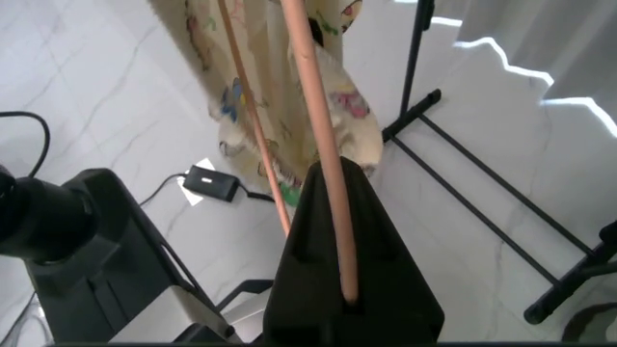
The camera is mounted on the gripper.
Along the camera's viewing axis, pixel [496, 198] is 103.7 centimetres out.
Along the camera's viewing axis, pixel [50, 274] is 36.0 centimetres out.
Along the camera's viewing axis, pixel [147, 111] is 140.6 centimetres out.
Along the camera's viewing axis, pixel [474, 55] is 127.7 centimetres out.
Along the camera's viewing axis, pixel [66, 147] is 141.3 centimetres out.
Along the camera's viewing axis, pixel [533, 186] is 102.9 centimetres out.
